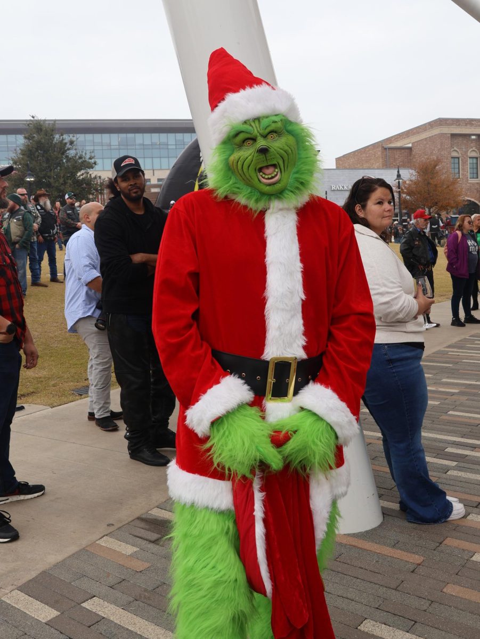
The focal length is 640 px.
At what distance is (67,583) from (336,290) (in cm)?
205

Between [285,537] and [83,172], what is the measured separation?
49898 mm

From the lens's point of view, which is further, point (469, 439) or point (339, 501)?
point (469, 439)

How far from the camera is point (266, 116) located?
7.18 ft

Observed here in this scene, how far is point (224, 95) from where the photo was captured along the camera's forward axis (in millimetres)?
2268

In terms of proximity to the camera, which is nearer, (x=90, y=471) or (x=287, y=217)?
(x=287, y=217)

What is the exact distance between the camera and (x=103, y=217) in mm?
4754

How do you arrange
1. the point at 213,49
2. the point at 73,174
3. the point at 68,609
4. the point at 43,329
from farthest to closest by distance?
the point at 73,174, the point at 43,329, the point at 213,49, the point at 68,609

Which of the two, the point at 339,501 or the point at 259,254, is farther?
the point at 339,501

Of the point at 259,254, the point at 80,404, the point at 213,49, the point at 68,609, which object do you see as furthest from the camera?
the point at 80,404

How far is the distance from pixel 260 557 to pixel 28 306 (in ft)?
34.6

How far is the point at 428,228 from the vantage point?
2764 centimetres

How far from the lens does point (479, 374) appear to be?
760cm

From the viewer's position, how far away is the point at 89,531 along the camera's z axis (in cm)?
375

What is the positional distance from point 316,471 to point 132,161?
329 cm

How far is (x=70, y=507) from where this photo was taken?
13.4 ft

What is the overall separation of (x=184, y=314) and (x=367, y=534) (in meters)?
2.21

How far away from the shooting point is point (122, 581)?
3188 mm

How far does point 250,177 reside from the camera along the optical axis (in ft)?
7.09

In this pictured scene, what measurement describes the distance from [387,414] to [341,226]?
1.59m

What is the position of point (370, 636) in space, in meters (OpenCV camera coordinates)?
(0.56, 1.35, 2.71)

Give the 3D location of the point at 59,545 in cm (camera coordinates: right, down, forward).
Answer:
(-102, 128, 360)

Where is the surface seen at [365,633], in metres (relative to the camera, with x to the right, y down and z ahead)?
(0.54, 1.35, 2.73)
